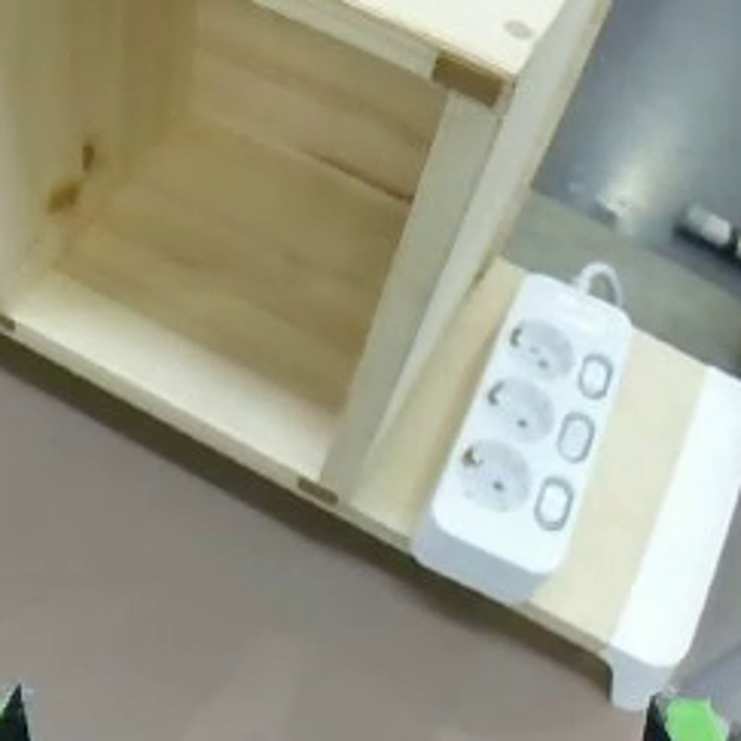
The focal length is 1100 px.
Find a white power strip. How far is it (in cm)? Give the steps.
Pixel: (532, 419)
Endpoints: (466, 414), (589, 467)
Apparent size = √((589 − 466)² + (467 − 414)²) = 134 px
Real size ≈ 6.8 cm
Depth = focal length × real size ÷ apparent size = 1100 × 6.8 ÷ 134 = 55.8 cm
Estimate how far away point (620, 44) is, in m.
2.36
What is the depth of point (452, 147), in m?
0.34
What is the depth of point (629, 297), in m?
1.98
